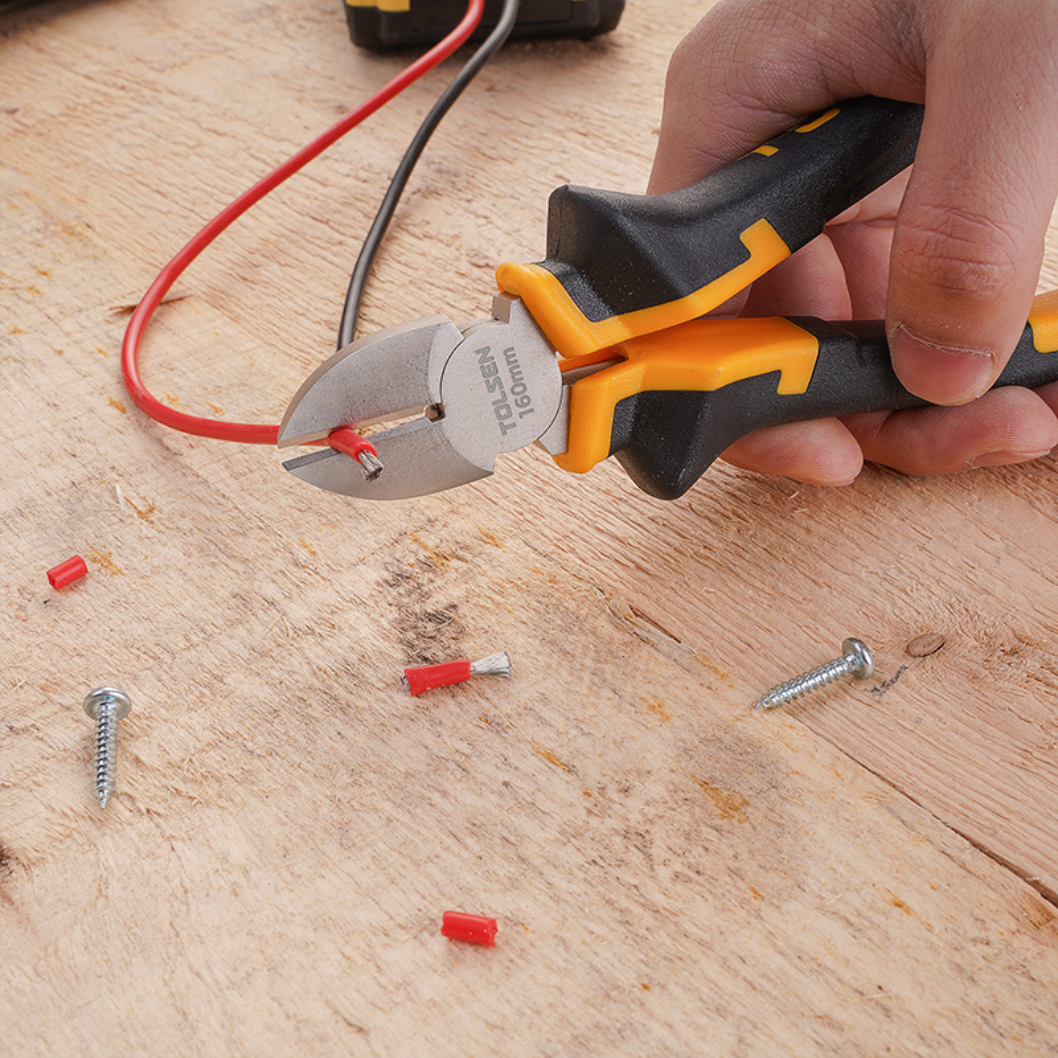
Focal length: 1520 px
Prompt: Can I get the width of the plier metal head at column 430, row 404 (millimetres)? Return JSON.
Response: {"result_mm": 27}

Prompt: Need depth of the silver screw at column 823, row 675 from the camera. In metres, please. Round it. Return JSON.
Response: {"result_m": 0.26}

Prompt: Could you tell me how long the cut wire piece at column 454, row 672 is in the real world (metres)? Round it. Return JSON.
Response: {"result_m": 0.02}

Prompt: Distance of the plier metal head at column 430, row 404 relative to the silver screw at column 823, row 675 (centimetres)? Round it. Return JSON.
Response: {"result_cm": 8}

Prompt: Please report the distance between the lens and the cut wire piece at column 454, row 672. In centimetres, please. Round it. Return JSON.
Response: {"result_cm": 26}

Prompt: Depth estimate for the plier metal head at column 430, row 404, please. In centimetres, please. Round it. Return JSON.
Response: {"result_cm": 25}

